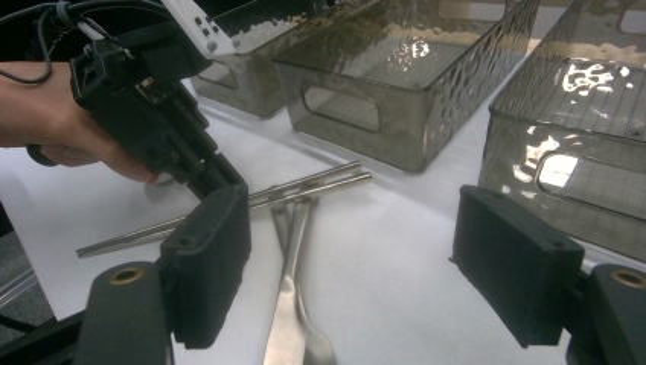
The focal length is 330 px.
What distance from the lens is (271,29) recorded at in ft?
1.679

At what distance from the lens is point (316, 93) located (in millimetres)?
288

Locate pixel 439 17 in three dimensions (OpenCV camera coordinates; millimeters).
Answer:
(153, -217, 432)

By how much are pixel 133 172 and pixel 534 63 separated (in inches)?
11.39

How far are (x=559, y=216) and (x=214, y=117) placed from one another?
1.147ft

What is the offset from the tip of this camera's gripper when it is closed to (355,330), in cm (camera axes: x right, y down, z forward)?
(1.0, 7.7, 7.4)

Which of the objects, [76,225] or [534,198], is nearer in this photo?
[534,198]

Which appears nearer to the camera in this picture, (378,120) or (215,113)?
(378,120)

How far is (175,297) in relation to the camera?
2.66 inches

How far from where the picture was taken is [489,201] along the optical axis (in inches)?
3.46

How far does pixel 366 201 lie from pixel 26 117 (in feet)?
0.758

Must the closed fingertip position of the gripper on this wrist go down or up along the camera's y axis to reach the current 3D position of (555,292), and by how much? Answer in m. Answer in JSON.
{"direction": "down", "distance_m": 0.016}

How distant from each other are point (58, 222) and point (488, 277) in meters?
0.354

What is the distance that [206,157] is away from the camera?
25.8cm

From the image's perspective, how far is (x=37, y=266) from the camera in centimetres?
26.2

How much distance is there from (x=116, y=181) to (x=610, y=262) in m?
0.402

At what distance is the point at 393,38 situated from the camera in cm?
43.6

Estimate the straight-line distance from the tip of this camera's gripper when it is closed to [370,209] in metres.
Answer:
0.143

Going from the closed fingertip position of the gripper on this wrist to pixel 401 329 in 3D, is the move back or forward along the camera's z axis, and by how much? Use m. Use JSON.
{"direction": "forward", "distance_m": 0.071}

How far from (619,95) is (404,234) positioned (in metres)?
0.258

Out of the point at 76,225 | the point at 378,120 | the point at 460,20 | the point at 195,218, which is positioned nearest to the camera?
the point at 195,218

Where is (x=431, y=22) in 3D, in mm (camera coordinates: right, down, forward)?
(146, -215, 440)

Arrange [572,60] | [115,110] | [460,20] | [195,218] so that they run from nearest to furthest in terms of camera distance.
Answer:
1. [195,218]
2. [115,110]
3. [572,60]
4. [460,20]

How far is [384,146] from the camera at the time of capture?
0.271m

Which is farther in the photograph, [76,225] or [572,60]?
[572,60]

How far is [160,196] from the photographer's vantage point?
0.993ft

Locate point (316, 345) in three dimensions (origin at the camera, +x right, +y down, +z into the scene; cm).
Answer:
(-0.3, 8.8, 17.8)
